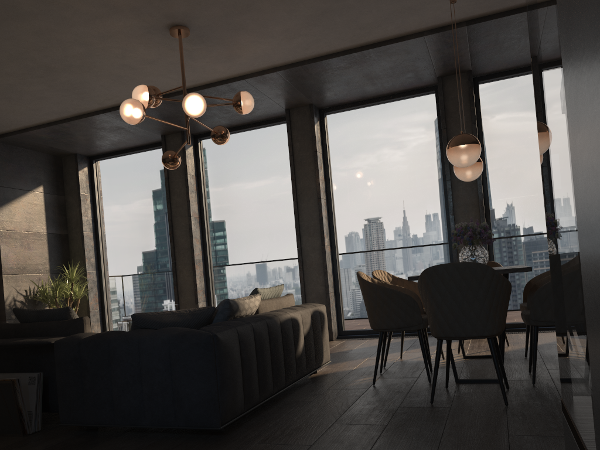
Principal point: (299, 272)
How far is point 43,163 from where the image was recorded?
7.68 meters

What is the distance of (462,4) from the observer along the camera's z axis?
4.46m

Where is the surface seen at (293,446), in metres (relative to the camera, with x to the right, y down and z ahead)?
(-0.03, 0.86, 2.55)

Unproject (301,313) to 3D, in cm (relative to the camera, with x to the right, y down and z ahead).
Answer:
(1, 32, 397)

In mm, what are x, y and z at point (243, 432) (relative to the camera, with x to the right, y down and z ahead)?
(-313, 883, 2862)

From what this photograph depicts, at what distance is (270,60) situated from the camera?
5271mm

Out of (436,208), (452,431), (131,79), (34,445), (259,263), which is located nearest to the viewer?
(452,431)

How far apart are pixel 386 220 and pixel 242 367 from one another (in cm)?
402

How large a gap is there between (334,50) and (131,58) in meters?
1.98

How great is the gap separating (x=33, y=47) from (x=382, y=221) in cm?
416

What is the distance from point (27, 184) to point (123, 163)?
138 cm

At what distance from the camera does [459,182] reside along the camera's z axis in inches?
235

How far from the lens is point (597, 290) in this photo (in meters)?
0.46

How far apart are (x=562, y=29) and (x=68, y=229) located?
8.43m

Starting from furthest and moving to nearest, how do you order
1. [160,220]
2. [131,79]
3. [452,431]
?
[160,220], [131,79], [452,431]

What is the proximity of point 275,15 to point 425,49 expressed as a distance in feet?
5.54

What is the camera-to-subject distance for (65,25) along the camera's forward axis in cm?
425

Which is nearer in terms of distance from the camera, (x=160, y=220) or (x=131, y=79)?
(x=131, y=79)

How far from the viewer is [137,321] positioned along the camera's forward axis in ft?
10.1

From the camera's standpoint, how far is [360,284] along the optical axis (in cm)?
382

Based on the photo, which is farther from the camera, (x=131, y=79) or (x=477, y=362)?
(x=131, y=79)

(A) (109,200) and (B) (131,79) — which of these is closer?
(B) (131,79)

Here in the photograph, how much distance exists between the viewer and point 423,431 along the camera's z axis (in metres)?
2.60
